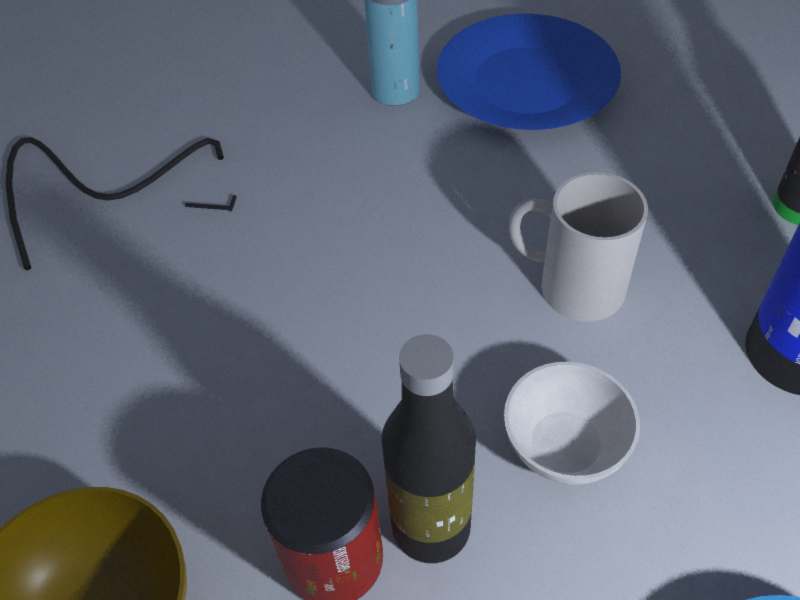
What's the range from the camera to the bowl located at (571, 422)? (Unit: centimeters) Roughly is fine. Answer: Around 71cm.
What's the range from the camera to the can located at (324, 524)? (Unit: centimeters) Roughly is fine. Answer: Around 55cm.
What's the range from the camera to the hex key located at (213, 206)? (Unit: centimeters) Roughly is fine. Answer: Around 87cm.
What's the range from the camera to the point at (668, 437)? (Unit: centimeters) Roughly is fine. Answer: Around 70cm.
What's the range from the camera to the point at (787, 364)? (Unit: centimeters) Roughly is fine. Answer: Around 70cm.
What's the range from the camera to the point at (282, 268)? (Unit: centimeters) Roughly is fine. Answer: Around 83cm.
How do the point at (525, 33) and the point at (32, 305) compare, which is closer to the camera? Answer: The point at (32, 305).
